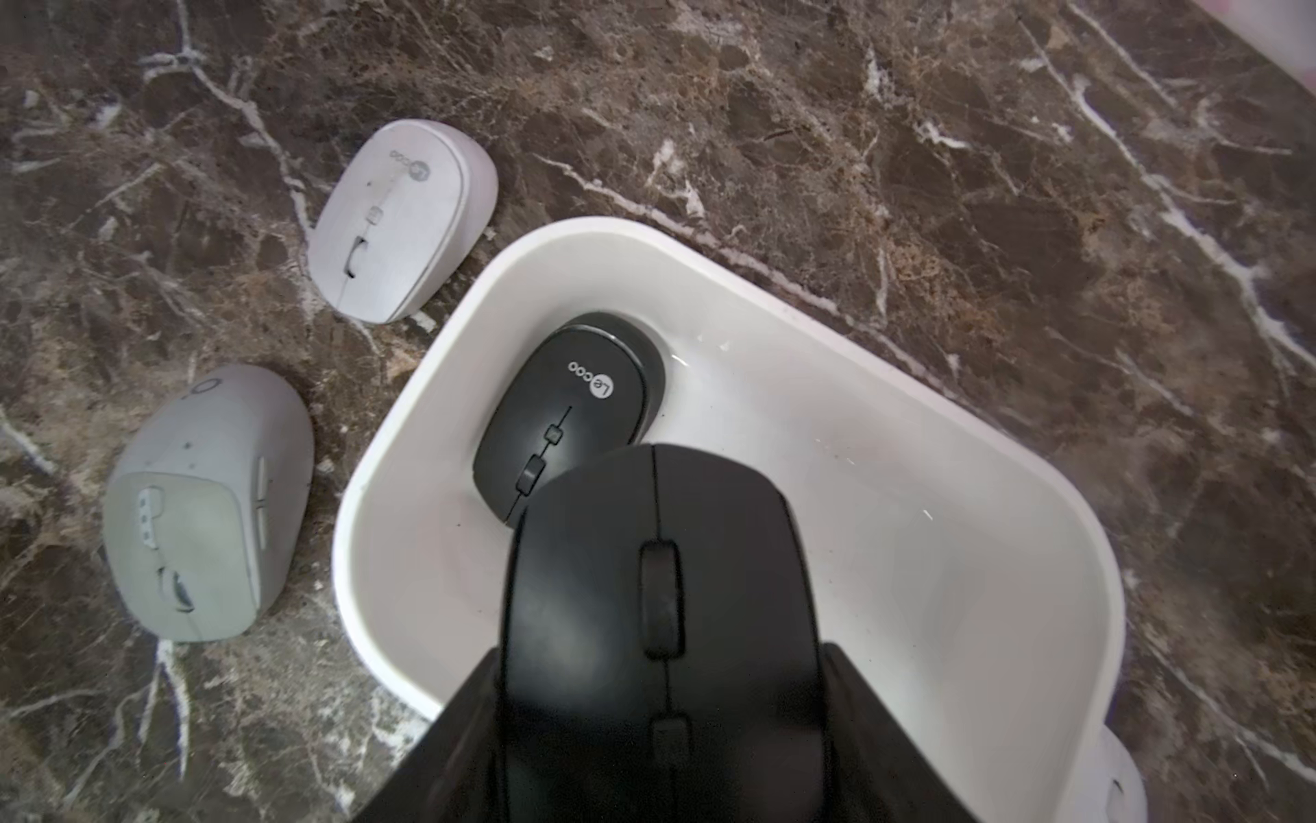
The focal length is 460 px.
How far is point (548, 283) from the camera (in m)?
0.18
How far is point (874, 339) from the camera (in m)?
0.23
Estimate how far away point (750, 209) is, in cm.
24.3
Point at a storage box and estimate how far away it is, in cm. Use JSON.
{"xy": [823, 426], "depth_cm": 20.9}
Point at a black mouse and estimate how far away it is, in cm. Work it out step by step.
Location: (659, 569)
Opposite edges: (501, 634), (816, 634)
Span in pixels = 816 - 501 = 315 px
Actual span ~ 5.2 cm
Depth = focal length * actual span / span in pixels = 460 * 5.2 / 315 = 7.6 cm
